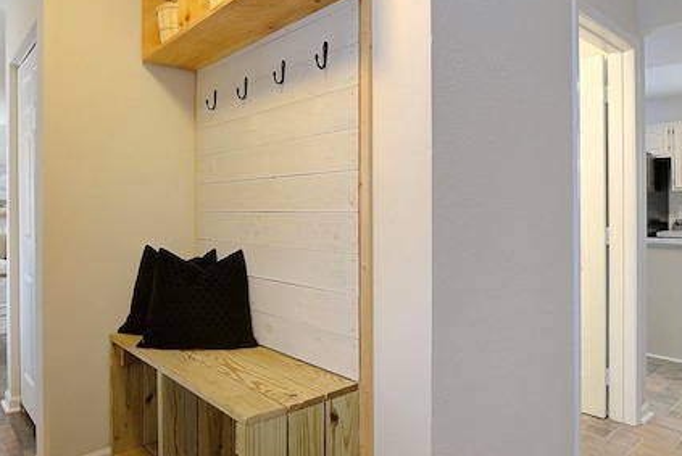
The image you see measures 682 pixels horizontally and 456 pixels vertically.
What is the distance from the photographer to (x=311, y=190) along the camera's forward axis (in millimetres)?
1726

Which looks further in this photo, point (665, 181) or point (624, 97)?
point (665, 181)

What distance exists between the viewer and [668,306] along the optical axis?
11.5 ft

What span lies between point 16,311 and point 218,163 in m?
1.61

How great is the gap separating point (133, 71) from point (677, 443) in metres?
3.14

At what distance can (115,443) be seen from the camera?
2.13 meters

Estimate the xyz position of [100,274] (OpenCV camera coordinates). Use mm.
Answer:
(-1068, 206, 2120)

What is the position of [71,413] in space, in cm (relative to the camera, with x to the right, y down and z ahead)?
(-116, 80, 207)

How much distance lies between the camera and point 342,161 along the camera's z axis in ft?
5.23

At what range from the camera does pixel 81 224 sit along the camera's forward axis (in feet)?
6.75

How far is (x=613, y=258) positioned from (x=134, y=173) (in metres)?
2.42

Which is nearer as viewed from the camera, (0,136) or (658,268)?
(658,268)

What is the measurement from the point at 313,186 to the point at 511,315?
816 millimetres

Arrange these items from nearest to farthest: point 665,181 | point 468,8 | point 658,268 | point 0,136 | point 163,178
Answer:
point 468,8 → point 163,178 → point 658,268 → point 665,181 → point 0,136

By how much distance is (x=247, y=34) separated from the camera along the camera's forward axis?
190cm

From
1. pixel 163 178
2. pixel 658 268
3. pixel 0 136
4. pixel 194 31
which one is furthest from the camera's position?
pixel 0 136

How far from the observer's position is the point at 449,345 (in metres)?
1.40

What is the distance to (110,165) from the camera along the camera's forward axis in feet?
7.01

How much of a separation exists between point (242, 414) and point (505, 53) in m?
1.40

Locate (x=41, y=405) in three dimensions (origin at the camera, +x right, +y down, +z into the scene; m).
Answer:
(-1.27, 0.75, 2.02)

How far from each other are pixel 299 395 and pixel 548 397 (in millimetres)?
1002

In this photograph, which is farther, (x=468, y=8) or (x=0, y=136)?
(x=0, y=136)

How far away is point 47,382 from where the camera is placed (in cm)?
200
